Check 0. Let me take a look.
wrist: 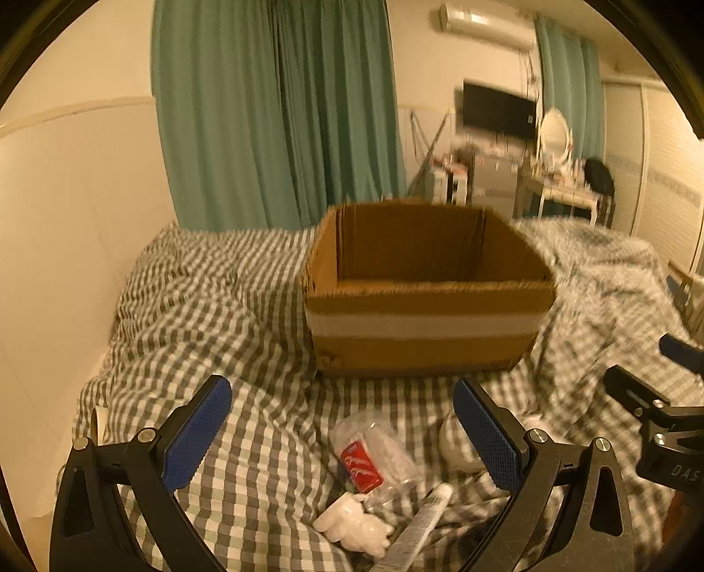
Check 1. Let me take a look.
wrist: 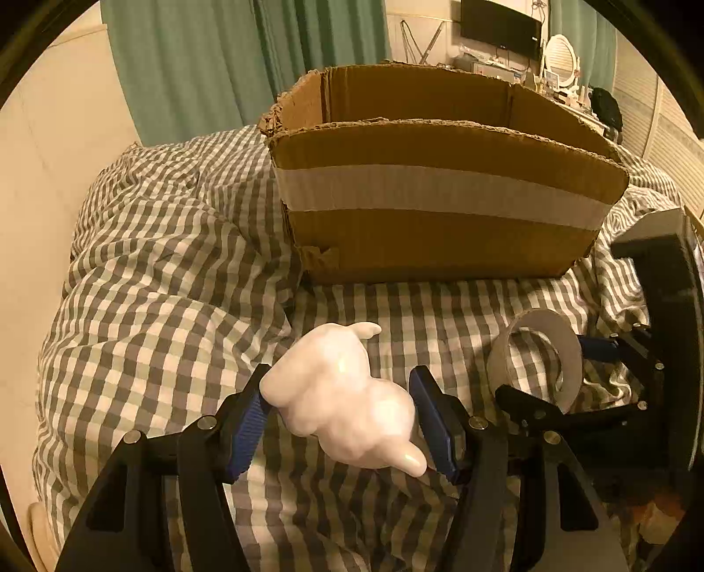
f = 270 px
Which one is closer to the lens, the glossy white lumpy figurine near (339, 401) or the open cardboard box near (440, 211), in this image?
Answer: the glossy white lumpy figurine
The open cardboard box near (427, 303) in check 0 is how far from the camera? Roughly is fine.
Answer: about 238 millimetres
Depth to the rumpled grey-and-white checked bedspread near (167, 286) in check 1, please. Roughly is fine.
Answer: about 182 millimetres
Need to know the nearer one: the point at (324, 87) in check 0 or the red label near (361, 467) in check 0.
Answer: the red label near (361, 467) in check 0
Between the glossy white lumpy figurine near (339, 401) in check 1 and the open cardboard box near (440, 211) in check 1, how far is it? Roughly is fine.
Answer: about 126 millimetres
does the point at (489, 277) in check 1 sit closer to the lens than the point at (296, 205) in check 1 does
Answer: nope
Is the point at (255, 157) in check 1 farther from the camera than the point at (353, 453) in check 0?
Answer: yep
